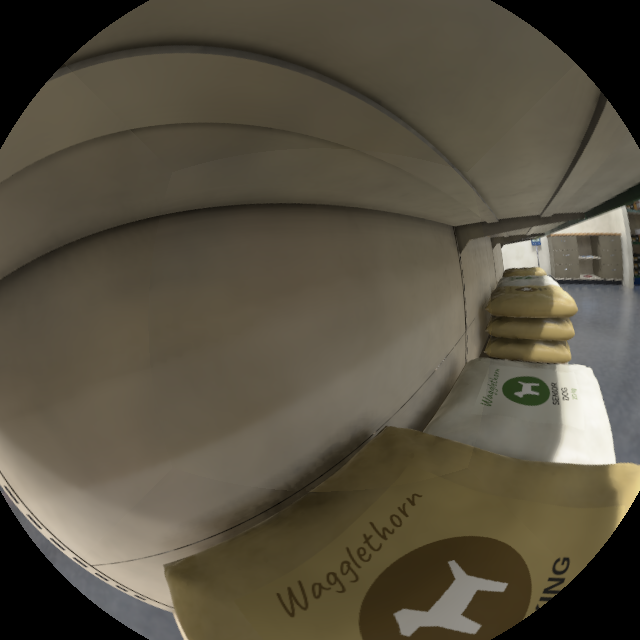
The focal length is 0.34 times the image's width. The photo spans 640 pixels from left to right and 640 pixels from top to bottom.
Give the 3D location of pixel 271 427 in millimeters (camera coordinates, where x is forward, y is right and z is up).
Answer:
(235, -58, -128)

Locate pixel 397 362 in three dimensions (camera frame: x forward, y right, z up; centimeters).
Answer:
(38.9, 14.6, -8.0)

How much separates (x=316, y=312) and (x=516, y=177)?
0.341 meters

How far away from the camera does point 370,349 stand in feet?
1.107

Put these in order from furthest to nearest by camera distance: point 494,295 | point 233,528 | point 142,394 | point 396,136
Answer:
point 494,295, point 233,528, point 142,394, point 396,136

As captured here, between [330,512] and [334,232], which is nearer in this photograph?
[330,512]

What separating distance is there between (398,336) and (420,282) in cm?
14.6

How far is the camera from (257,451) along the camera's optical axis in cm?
22.3

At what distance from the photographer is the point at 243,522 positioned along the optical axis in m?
0.202

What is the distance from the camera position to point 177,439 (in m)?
0.167

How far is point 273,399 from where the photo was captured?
9.32 inches

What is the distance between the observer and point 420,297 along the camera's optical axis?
441 mm

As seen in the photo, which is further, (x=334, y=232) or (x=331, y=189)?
(x=334, y=232)

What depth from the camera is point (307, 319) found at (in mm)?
263

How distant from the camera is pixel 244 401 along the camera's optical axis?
21.5cm

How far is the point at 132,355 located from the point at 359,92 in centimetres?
25.5

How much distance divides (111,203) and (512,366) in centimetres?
78.7

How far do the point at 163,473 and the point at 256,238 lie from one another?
281 millimetres

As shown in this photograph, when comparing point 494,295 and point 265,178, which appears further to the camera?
point 494,295

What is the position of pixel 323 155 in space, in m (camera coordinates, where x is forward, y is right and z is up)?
(0.138, 0.003, 0.129)

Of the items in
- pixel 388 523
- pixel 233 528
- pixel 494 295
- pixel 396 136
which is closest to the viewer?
pixel 396 136

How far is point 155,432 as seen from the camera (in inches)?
6.03

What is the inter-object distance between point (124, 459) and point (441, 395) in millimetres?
724
